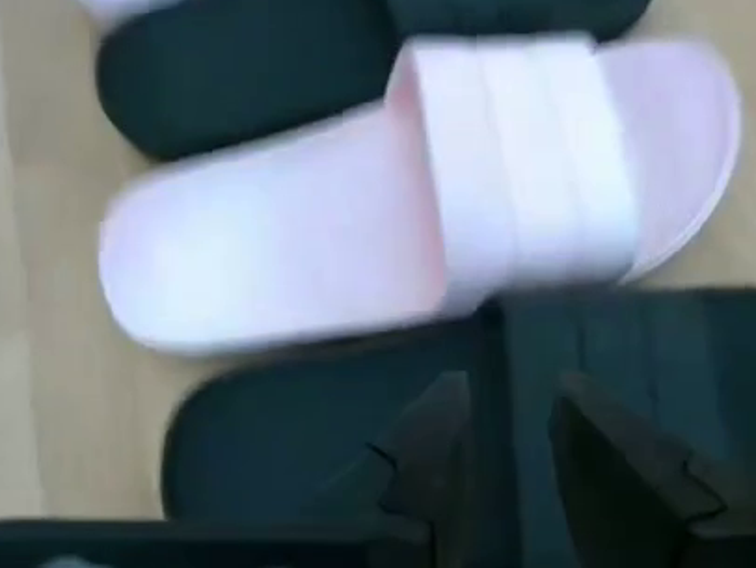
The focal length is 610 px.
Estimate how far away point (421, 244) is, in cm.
22.4
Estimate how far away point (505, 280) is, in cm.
20.1
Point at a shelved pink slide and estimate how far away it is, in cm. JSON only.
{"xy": [527, 175], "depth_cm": 20.5}
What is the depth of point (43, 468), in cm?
25.1
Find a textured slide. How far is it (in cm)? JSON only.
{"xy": [673, 347], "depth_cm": 18.9}
